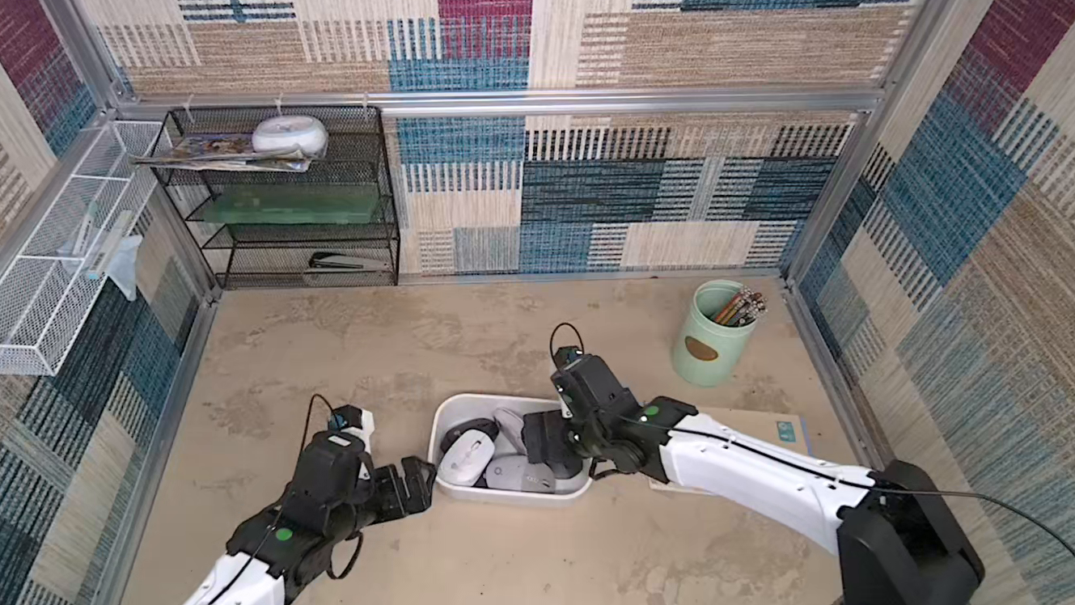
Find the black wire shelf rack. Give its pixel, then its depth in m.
(253, 236), 1.171 m
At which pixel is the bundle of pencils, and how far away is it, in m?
(745, 306), 0.941 m
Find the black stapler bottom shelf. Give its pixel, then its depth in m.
(341, 260), 1.116 m
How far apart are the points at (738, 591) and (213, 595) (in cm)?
68.5
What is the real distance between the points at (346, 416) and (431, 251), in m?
0.543
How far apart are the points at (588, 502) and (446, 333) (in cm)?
40.5
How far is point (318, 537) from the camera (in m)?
0.598
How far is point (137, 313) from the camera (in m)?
1.028
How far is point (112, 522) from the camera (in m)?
0.943
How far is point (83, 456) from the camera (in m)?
0.882
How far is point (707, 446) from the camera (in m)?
0.576
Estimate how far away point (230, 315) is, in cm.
118.6
